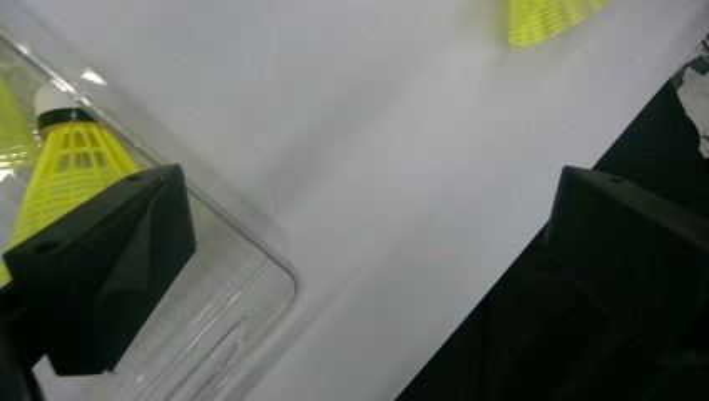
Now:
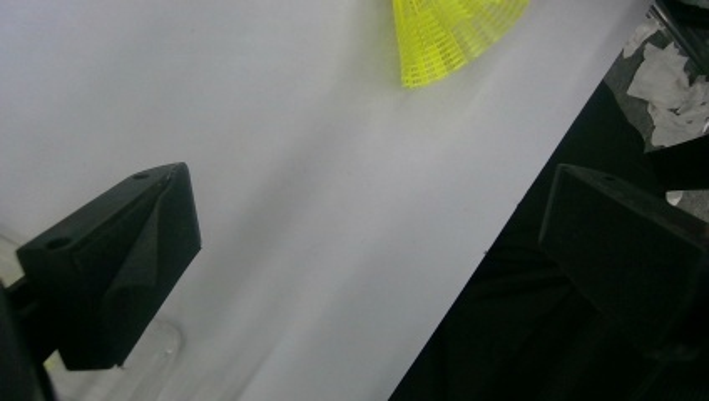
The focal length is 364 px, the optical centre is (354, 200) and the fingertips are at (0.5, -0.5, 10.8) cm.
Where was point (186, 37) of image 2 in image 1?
out of view
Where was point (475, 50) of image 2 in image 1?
[575, 18]
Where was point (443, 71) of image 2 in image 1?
[541, 35]
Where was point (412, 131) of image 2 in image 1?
[506, 86]
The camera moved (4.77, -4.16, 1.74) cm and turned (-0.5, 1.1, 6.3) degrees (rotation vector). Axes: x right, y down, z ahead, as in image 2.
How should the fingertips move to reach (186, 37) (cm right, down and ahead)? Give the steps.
Same point in image 1: out of view, so can't triangulate
Estimated depth ≈ 17.0 cm
Right of the camera = (x - centre x) × depth / focal length = (186 - 354) × 17.0 / 364 = -7.8 cm
Down from the camera = (y - centre y) × depth / focal length = (37 - 200) × 17.0 / 364 = -7.6 cm
From the fingertips = (right, down, depth) - fingertips = (-7.8, -7.6, 17.0) - (0.5, -0.5, 10.8) = (-8.3, -7.1, 6.2) cm
Would closing now pinch that exact spot? no
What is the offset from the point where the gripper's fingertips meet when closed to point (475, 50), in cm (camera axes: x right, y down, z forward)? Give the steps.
Same point in image 1: (575, 18)
Lens distortion: small
Without the rotation = (575, 18) rotated by (0.5, -1.1, -6.3) degrees = (545, -7)
Shift in x = 545 - 475 = 70 px
Pixels from centre = 545 - 354 = 191 px
Depth = (focal length × move right - pixels from centre × move ahead) / shift = (364 × 4.77 - 191 × 1.74) / 70 = (1736.28 - 332.34) / 70 = 1403.94 / 70 = 20.1 cm
Right of the camera = (x - centre x) × depth / focal length = (475 - 354) × 20.1 / 364 = 6.7 cm
Down from the camera = (y - centre y) × depth / focal length = (50 - 200) × 20.1 / 364 = -8.3 cm
From the fingertips = (right, down, depth) - fingertips = (6.7, -8.3, 20.1) - (0.5, -0.5, 10.8) = (6.2, -7.8, 9.3) cm
Would closing now pinch that exact spot? no
